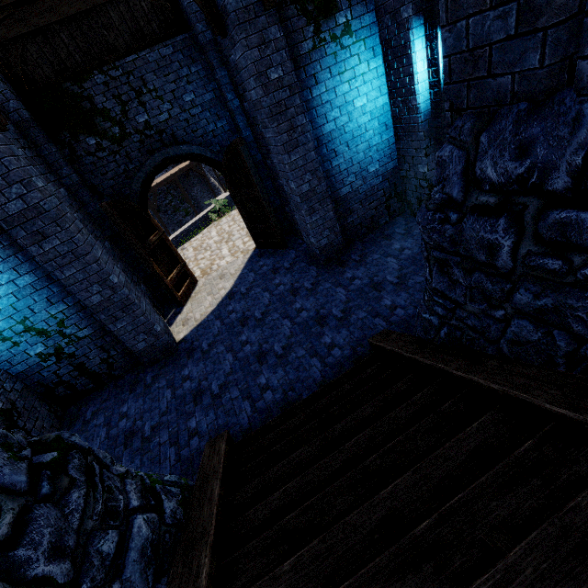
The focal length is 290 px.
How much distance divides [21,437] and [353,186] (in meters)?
7.68

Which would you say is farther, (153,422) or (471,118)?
(153,422)

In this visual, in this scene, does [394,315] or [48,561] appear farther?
[394,315]

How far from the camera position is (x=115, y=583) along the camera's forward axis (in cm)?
214

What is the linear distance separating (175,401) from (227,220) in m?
10.3

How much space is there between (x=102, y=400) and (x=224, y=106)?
845 cm

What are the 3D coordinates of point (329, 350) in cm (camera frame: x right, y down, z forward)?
(69, 110, 570)

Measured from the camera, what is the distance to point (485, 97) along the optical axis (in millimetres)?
2158

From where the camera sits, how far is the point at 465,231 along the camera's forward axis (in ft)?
8.12

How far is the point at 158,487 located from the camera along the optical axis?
3107 millimetres

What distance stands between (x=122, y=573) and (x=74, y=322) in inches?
227

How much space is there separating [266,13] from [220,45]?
2.53 m

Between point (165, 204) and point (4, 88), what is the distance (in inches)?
905

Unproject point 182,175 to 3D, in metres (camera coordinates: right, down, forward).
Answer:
(-11.58, -12.34, 30.50)

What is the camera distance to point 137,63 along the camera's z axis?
732 cm

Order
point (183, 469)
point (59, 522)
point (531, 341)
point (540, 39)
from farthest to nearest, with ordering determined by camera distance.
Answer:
point (183, 469) → point (531, 341) → point (59, 522) → point (540, 39)

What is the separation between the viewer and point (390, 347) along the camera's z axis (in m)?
4.12

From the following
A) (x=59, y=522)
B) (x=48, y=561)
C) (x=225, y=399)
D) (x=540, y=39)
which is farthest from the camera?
(x=225, y=399)

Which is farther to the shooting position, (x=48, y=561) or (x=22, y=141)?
(x=22, y=141)

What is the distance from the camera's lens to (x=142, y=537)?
2479 millimetres

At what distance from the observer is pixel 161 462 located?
201 inches

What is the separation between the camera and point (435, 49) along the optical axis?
5.68 m

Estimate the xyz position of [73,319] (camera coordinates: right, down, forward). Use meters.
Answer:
(-4.87, 0.56, 6.48)
